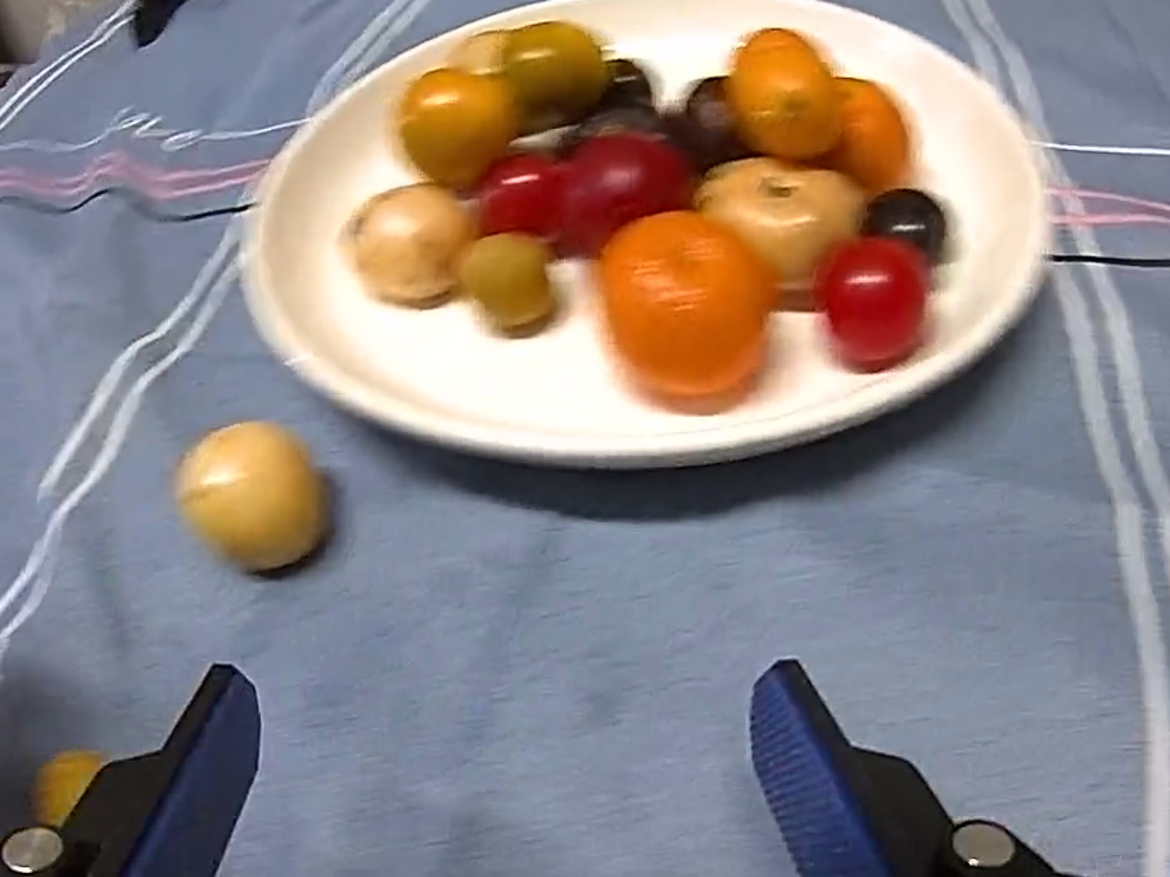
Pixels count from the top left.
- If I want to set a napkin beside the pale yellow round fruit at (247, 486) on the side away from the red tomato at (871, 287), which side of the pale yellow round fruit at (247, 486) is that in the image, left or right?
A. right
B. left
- B
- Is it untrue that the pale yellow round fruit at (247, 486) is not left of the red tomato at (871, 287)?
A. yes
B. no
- A
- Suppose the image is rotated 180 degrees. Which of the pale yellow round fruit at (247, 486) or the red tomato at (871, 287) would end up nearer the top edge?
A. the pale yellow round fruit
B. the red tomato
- A
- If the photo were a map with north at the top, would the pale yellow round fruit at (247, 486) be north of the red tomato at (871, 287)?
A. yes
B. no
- B
